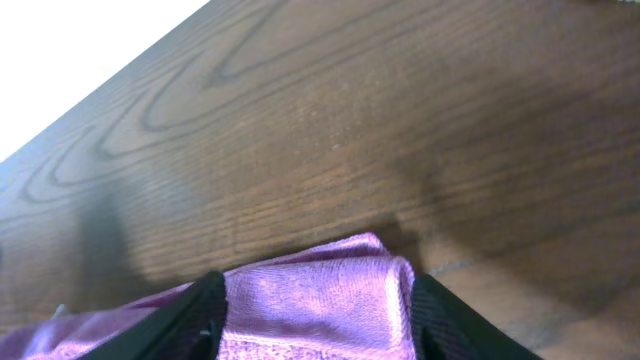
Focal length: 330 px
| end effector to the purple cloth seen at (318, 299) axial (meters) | 0.051 |
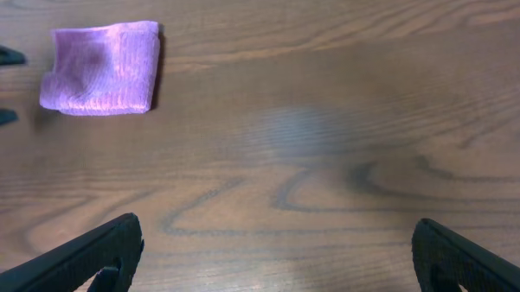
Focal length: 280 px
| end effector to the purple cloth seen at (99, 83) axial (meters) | 0.331 |
